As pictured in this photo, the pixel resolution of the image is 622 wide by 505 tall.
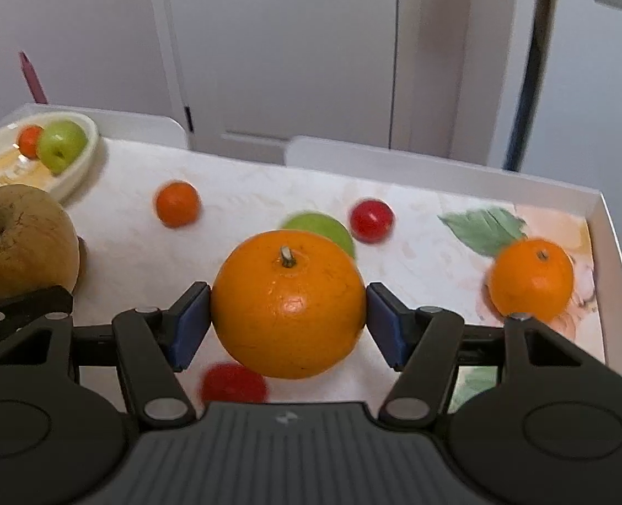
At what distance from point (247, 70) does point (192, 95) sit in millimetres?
268

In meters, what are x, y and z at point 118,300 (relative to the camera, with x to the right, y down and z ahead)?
(-0.132, 0.036, 0.262)

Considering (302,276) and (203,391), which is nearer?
(302,276)

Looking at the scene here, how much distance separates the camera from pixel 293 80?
122.5 centimetres

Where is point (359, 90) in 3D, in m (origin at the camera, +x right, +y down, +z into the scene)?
(0.152, -0.490, 1.178)

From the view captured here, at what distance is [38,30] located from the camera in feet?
2.53

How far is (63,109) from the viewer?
403 mm

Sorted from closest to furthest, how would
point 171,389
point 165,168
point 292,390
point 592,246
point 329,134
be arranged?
1. point 171,389
2. point 292,390
3. point 592,246
4. point 165,168
5. point 329,134

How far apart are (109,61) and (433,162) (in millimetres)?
1156

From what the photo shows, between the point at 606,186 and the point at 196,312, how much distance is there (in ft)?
1.34

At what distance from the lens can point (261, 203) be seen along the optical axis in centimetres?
33.1

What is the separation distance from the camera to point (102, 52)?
1.01 metres

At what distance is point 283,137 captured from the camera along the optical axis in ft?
4.59

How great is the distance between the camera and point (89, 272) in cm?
27.8

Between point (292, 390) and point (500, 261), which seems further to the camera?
point (500, 261)

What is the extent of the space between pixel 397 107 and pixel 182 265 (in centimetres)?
105.8

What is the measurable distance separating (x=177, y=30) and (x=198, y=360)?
1.33m

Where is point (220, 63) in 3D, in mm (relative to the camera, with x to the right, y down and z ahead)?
(-301, -632, 1256)

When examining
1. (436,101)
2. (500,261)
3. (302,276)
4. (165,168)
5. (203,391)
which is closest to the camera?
(302,276)

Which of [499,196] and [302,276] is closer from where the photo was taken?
[302,276]

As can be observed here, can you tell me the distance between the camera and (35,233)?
6.03 inches

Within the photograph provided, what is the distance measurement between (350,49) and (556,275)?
1062 mm

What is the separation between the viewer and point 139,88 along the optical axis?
4.049 ft
